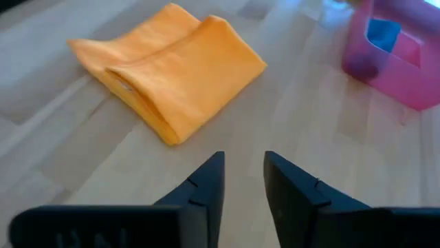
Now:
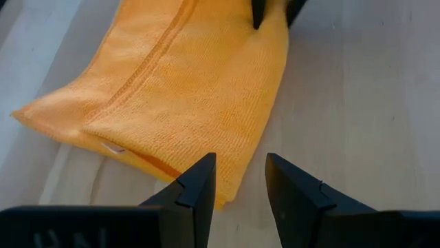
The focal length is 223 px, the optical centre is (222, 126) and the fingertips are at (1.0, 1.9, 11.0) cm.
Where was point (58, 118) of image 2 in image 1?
[93, 57]
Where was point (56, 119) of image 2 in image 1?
[91, 56]
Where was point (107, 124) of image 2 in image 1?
[126, 71]
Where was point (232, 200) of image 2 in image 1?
[181, 143]
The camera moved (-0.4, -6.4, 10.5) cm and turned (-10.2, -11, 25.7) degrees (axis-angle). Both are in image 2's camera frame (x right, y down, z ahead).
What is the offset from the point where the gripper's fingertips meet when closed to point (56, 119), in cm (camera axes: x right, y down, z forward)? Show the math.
Same point in image 1: (91, 56)
Lens distortion: small
Without the rotation = (91, 56) rotated by (10.2, 11, -25.7) degrees = (113, 74)
Disparity in x = 113 - 56 = 57 px
Pixels from centre = 113 - 222 = -109 px
Depth = (focal length * move right - pixels from centre * move ahead) / disparity = (223 * (-0.4) - (-109) * 10.5) / 57 = (-89.2 - (-1144.5)) / 57 = 1055.3 / 57 = 18.5 cm
Right of the camera ≈ -14.0 cm
Down from the camera ≈ -0.6 cm
Offset = (right, down, depth) - fingertips = (-14.0, -0.6, 18.5) - (1.0, 1.9, 11.0) = (-15.0, -2.5, 7.5) cm
Is that point where the fingertips would close? no
